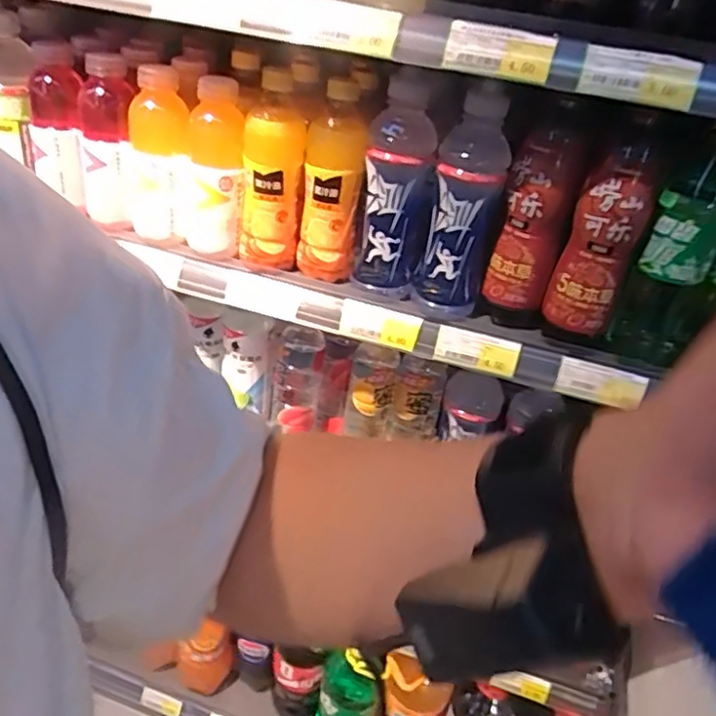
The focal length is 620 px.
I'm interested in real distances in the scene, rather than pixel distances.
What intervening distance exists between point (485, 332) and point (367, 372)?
0.626ft

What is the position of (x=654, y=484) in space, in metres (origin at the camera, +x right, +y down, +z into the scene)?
(0.081, 0.035, 0.170)

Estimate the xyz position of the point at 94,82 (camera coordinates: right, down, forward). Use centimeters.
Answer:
(-28.4, -29.6, 66.6)

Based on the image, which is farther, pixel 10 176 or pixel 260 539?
pixel 260 539

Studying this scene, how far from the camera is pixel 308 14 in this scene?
514 millimetres

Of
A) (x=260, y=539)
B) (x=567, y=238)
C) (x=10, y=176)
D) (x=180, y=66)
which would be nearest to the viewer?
(x=10, y=176)

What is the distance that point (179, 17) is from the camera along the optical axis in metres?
0.548

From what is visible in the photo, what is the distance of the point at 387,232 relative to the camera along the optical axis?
0.641m

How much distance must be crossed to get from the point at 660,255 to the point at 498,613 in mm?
485

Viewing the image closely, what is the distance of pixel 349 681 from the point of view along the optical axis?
3.489ft

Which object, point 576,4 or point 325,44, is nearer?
point 576,4

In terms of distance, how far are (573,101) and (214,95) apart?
358 millimetres

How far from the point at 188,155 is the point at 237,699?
3.513ft

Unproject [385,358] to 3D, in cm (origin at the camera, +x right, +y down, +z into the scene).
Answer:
(3.6, 0.1, 79.9)

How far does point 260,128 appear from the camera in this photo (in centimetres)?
61.7

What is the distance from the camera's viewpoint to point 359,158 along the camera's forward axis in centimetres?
62.1

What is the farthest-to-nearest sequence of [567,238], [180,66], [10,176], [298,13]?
[180,66] → [567,238] → [298,13] → [10,176]

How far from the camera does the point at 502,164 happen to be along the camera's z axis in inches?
22.87

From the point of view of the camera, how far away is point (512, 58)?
0.484 meters

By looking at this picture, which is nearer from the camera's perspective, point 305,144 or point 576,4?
point 576,4

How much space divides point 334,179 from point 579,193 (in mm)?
238

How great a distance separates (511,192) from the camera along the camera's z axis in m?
0.588

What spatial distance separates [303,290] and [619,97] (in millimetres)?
355
